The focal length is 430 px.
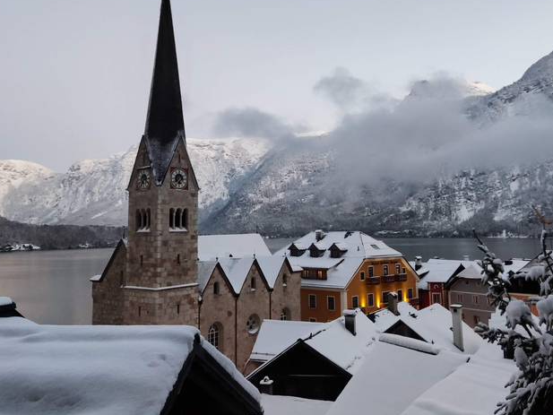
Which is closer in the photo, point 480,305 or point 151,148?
point 151,148

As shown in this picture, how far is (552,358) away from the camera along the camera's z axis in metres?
4.06

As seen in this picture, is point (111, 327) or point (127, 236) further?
point (127, 236)

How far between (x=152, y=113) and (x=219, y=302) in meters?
14.4

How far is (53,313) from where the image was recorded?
76626 millimetres

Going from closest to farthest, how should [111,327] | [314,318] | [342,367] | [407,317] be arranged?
[111,327] → [342,367] → [407,317] → [314,318]

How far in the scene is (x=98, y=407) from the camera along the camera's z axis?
10.8ft

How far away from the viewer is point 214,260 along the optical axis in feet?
110

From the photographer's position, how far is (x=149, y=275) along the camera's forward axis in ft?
88.0

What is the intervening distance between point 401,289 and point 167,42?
1385 inches

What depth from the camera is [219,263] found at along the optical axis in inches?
1301

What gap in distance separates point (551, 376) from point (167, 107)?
1081 inches

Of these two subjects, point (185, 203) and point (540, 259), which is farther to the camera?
point (185, 203)

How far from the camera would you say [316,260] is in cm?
4744

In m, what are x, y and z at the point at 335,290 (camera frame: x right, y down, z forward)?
(5.90, 8.28, 42.85)

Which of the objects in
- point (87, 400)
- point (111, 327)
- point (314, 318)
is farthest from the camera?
point (314, 318)

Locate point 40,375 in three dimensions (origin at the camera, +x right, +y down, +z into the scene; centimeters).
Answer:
(-187, 133, 358)

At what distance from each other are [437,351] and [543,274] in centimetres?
1093

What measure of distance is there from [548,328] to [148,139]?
2693cm

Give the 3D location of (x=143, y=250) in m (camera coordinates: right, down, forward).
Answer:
(-8.15, 2.65, 27.25)

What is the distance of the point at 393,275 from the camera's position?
4669 centimetres

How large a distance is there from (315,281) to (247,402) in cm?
4009

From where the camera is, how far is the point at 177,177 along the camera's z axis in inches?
1097
